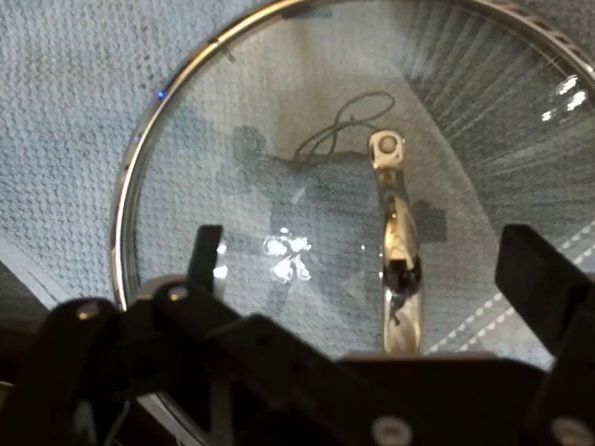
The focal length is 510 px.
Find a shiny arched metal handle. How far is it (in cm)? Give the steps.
Position in the image: (400, 275)
Endpoints: (383, 242), (416, 240)
Size in pixels = √((416 − 383)² + (242 − 240)²) = 33 px
Real size ≈ 1.2 cm
Depth = focal length × real size / size in pixels = 510 × 1.2 / 33 = 18.5 cm
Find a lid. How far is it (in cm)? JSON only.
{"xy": [406, 55], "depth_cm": 23.3}
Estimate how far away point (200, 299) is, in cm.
11.3
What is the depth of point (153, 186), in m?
0.25
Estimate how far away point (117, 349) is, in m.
0.11
